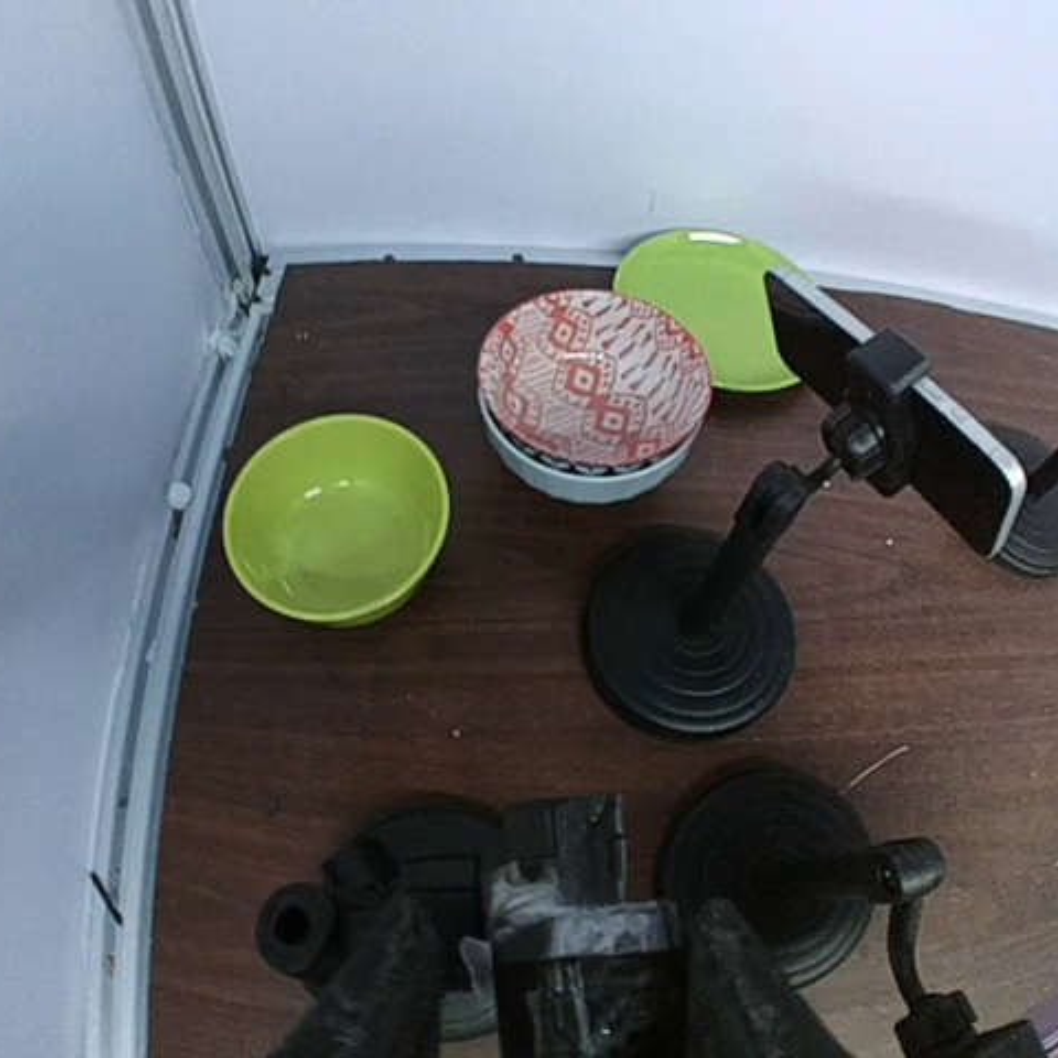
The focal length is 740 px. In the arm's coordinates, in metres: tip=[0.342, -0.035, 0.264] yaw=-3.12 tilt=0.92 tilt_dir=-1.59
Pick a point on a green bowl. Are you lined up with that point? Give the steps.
Green bowl: at (340, 508)
Going straight down, the gripper lands at: (561, 936)
Gap right in the picture ≈ -0.109 m
Gap up in the picture ≈ 0.208 m
Picture right, in the arm's axes = (cos(yaw), sin(yaw)) = (cos(-3.12), sin(-3.12)) = (-1.000, -0.022)
Picture up, in the arm's axes = (-sin(yaw), cos(yaw)) = (0.022, -1.000)
Move = gap right * picture right + gap up * picture up = -0.109 * (-1.000, -0.022) + 0.208 * (0.022, -1.000) = (0.114, -0.206) m
Target = tip + move = (0.342, -0.035) + (0.114, -0.206) = (0.456, -0.241) m
Distance to move = sqrt(0.114^2 + (-0.206)^2) = 0.235 m
Lined up (within 0.02 m)? 0.235 >= 0.02, so no
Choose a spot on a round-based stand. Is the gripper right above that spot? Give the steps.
Round-based stand: at (677, 684)
Going straight down, the gripper lands at: (561, 936)
Gap right in the picture ≈ 0.068 m
Gap up in the picture ≈ 0.115 m
Picture right, in the arm's axes = (cos(yaw), sin(yaw)) = (cos(-3.12), sin(-3.12)) = (-1.000, -0.022)
Picture up, in the arm's axes = (-sin(yaw), cos(yaw)) = (0.022, -1.000)
Move = gap right * picture right + gap up * picture up = 0.068 * (-1.000, -0.022) + 0.115 * (0.022, -1.000) = (-0.065, -0.116) m
Target = tip + move = (0.342, -0.035) + (-0.065, -0.116) = (0.277, -0.151) m
Distance to move = sqrt((-0.065)^2 + (-0.116)^2) = 0.133 m
Lined up (within 0.02 m)? 0.133 >= 0.02, so no
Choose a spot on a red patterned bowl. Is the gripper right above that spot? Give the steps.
Red patterned bowl: at (589, 373)
Going straight down, the gripper lands at: (561, 936)
Gap right in the picture ≈ 0.026 m
Gap up in the picture ≈ 0.289 m
Picture right, in the arm's axes = (cos(yaw), sin(yaw)) = (cos(-3.12), sin(-3.12)) = (-1.000, -0.022)
Picture up, in the arm's axes = (-sin(yaw), cos(yaw)) = (0.022, -1.000)
Move = gap right * picture right + gap up * picture up = 0.026 * (-1.000, -0.022) + 0.289 * (0.022, -1.000) = (-0.020, -0.290) m
Target = tip + move = (0.342, -0.035) + (-0.020, -0.290) = (0.322, -0.325) m
Distance to move = sqrt((-0.020)^2 + (-0.290)^2) = 0.291 m
Lined up (within 0.02 m)? 0.291 >= 0.02, so no
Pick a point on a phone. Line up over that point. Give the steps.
Phone: at (966, 474)
Going straight down, the gripper lands at: (561, 936)
Gap right in the picture ≈ 0.156 m
Gap up in the picture ≈ 0.146 m
Picture right, in the arm's axes = (cos(yaw), sin(yaw)) = (cos(-3.12), sin(-3.12)) = (-1.000, -0.022)
Picture up, in the arm's axes = (-sin(yaw), cos(yaw)) = (0.022, -1.000)
Move = gap right * picture right + gap up * picture up = 0.156 * (-1.000, -0.022) + 0.146 * (0.022, -1.000) = (-0.153, -0.149) m
Target = tip + move = (0.342, -0.035) + (-0.153, -0.149) = (0.189, -0.184) m
Distance to move = sqrt((-0.153)^2 + (-0.149)^2) = 0.214 m
Already lined up (within 0.02 m)? 0.214 >= 0.02, so no
